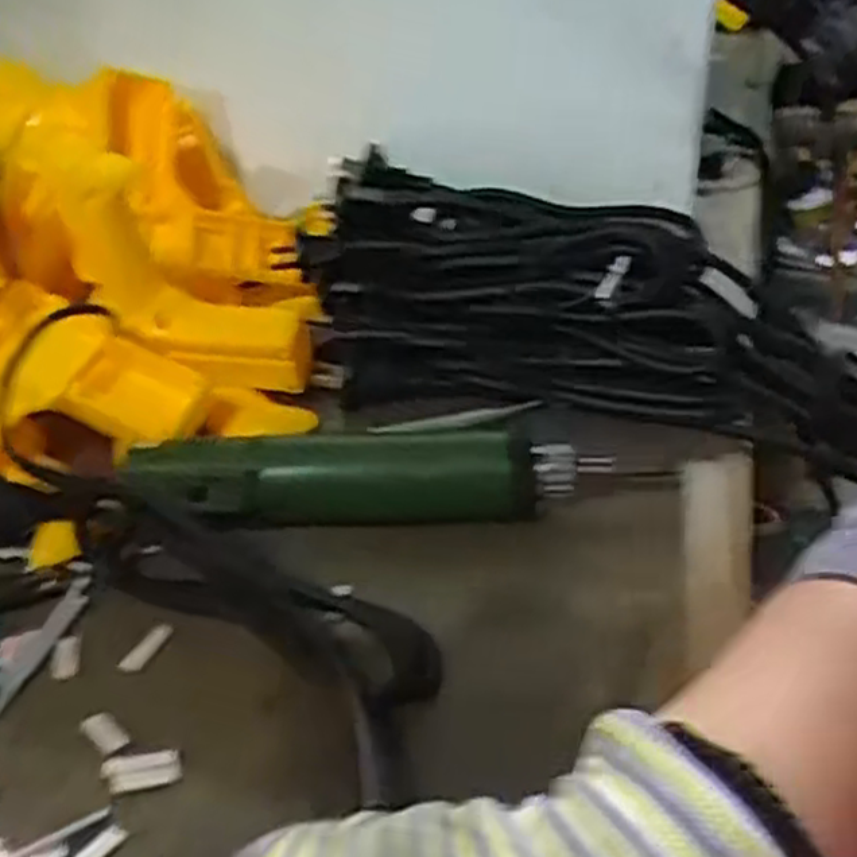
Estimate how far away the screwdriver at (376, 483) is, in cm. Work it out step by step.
Opposite edges: (125, 476), (579, 462)
True size across the line of sight ≈ 20.7 cm
Apparent size = √((579 − 125)² + (476 − 462)²) = 454 px
Focal length ≈ 980 px
Distance from the camera = focal length × true size / apparent size = 980 × 20.7 / 454 = 44.7 cm
